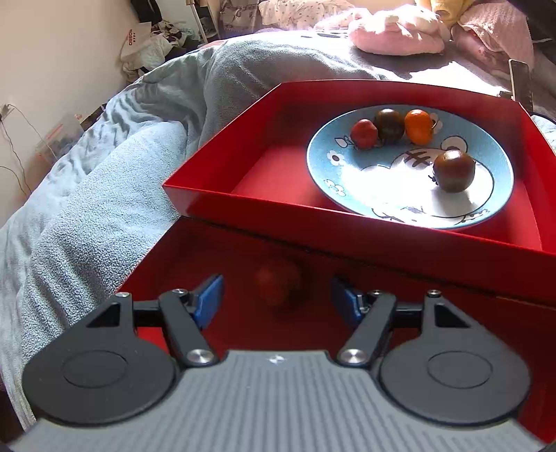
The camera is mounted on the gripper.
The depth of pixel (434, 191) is 0.205 m.
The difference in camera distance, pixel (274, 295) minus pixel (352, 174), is -0.083 m.
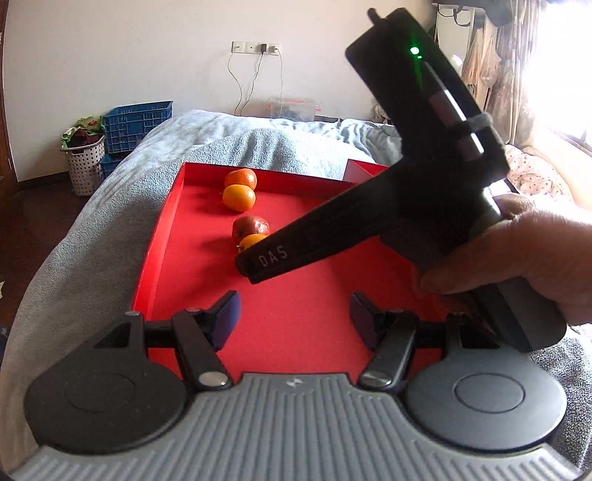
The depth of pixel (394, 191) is 0.103 m.
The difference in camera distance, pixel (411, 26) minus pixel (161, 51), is -1.358 m.
